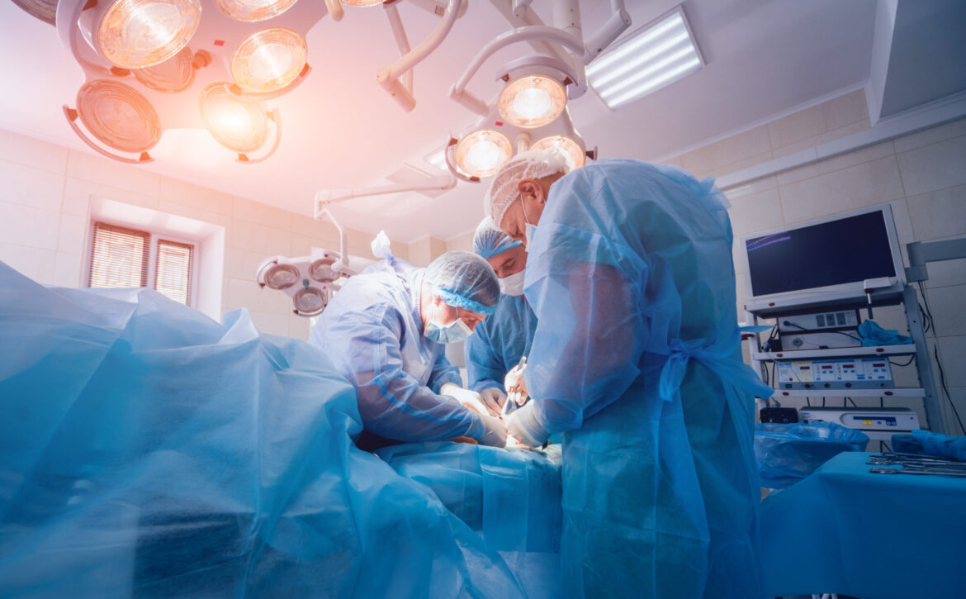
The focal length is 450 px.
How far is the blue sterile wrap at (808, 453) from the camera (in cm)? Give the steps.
Edges: (753, 449), (867, 445)
Physical span ≈ 32.9 cm
Span in the image = √((867 − 753)² + (449 − 445)²) = 114 px
Depth = focal length × physical span ÷ span in the image = 450 × 32.9 ÷ 114 = 129.9 cm
